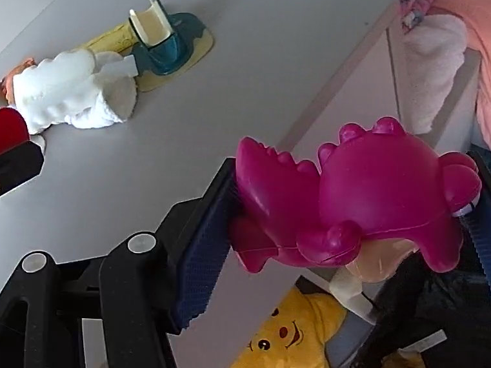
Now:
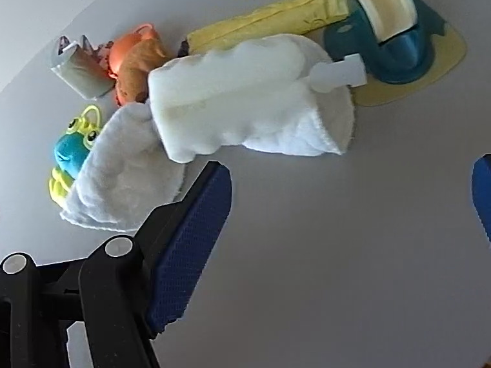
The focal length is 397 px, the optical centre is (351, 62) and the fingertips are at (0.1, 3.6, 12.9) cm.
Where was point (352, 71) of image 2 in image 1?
[127, 66]
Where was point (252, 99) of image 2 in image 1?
[66, 89]
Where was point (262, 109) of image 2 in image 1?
[70, 94]
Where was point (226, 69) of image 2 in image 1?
[51, 70]
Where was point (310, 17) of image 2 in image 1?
[121, 39]
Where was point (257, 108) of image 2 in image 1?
[68, 93]
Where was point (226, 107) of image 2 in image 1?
[51, 95]
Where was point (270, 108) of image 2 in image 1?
[74, 93]
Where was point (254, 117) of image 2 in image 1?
[65, 98]
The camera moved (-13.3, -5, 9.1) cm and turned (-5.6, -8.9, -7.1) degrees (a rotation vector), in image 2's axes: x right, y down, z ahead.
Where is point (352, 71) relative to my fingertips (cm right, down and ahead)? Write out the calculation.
Same point in image 1: (127, 66)
Lens distortion: too large to triangulate
Depth ≈ 21.7 cm
Right of the camera = (x − centre x) × depth / focal length = (352 − 351) × 21.7 / 397 = 0.1 cm
Down from the camera = (y − centre y) × depth / focal length = (71 − 62) × 21.7 / 397 = 0.5 cm
Offset = (right, down, depth) − fingertips = (0.1, 0.5, 21.7) − (0.1, 3.6, 12.9) = (0.0, -3.1, 8.8) cm
Would the fingertips close on that exact spot? no
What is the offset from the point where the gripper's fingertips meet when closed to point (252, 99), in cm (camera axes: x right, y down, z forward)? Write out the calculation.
Same point in image 1: (66, 89)
Lens distortion: too large to triangulate
Depth ≈ 19.3 cm
Right of the camera = (x − centre x) × depth / focal length = (252 − 351) × 19.3 / 397 = -4.8 cm
Down from the camera = (y − centre y) × depth / focal length = (99 − 62) × 19.3 / 397 = 1.8 cm
Offset = (right, down, depth) − fingertips = (-4.8, 1.8, 19.3) − (0.1, 3.6, 12.9) = (-4.9, -1.8, 6.4) cm
Would the fingertips close on that exact spot? no
